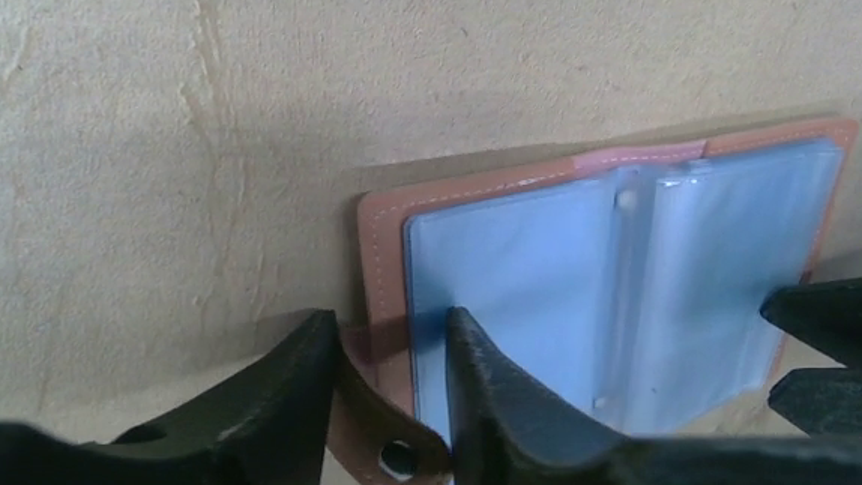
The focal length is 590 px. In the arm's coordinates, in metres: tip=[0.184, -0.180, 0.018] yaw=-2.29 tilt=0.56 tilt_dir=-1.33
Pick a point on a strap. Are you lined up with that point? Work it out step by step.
Strap: pixel (370, 422)
Spot straight below the gripper: (385, 312)
Offset right in the image ≈ -0.010 m
Offset up in the image ≈ -0.017 m
Image right, in the arm's axes = (cos(yaw), sin(yaw)) = (cos(-2.29), sin(-2.29)) = (-0.659, -0.752)
Image up, in the arm's axes = (-sin(yaw), cos(yaw)) = (0.752, -0.659)
Move = offset right × image right + offset up × image up = -0.010 × (-0.659, -0.752) + (-0.017) × (0.752, -0.659) = (-0.006, 0.019) m
Goal = tip + move = (0.184, -0.180) + (-0.006, 0.019) = (0.178, -0.161) m
Distance to move = √((-0.006)² + 0.019²) = 0.01992 m
Lined up (within 0.02 m)? 0.01992 < 0.02, so yes
